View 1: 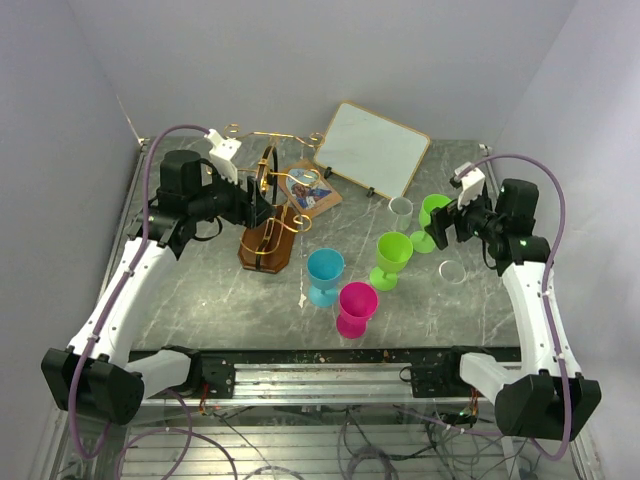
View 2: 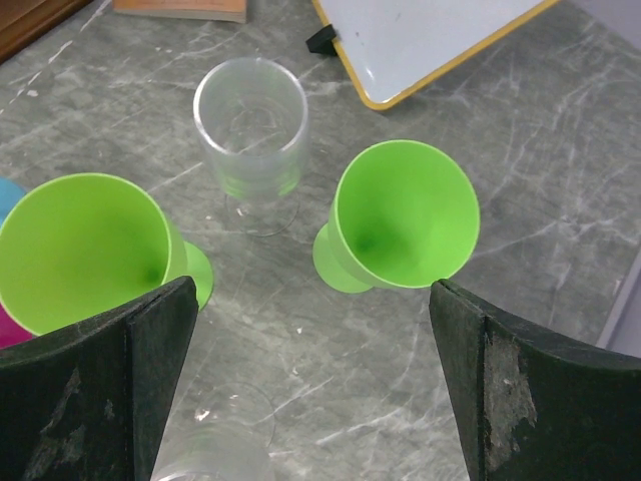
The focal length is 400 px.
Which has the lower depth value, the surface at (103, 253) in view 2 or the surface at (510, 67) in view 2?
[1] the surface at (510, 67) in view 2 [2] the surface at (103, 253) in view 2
[2]

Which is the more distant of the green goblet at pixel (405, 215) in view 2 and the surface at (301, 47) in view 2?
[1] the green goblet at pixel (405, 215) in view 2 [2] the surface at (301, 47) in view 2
[2]

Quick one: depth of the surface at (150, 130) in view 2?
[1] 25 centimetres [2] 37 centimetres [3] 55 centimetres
[2]

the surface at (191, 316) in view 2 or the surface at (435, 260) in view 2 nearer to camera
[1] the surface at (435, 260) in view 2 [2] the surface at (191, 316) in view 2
[2]

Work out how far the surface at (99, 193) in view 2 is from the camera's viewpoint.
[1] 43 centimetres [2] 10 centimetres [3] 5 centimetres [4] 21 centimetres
[4]

